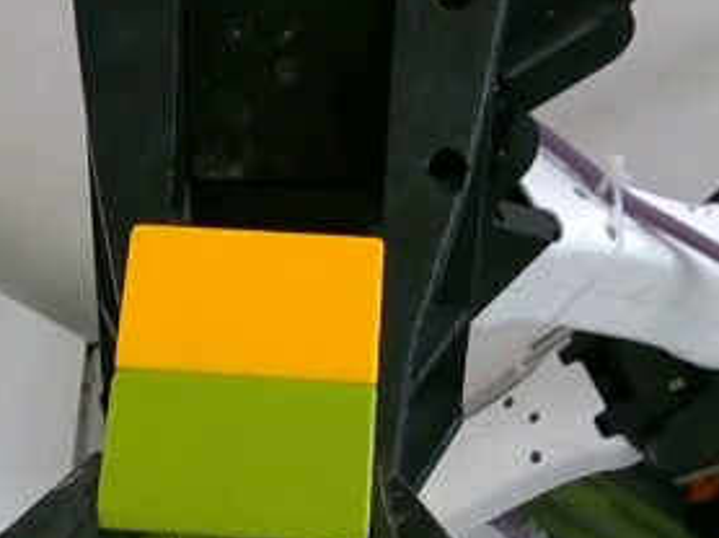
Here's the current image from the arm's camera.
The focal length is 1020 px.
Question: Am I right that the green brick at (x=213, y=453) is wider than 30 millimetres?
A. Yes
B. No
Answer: B

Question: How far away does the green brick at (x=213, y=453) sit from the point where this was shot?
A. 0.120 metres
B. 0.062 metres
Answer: A

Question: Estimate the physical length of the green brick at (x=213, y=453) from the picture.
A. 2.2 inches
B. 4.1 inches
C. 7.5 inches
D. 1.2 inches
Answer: D

